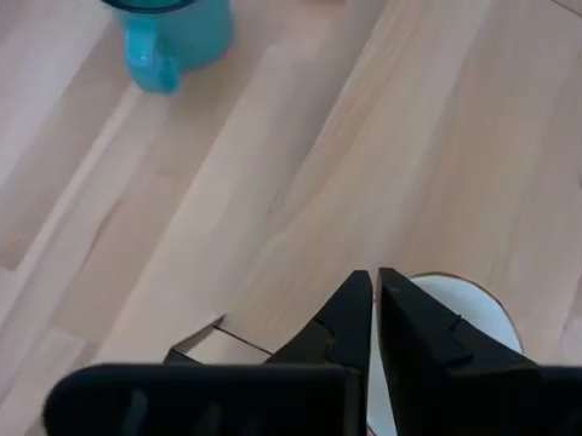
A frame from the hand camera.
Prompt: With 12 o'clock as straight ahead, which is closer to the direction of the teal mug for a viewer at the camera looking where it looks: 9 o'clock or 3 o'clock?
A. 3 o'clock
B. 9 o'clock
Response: B

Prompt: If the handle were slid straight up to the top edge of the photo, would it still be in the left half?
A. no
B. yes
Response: B

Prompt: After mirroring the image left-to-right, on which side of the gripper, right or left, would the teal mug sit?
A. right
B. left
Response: A

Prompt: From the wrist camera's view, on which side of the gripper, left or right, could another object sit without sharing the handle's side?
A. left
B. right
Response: B

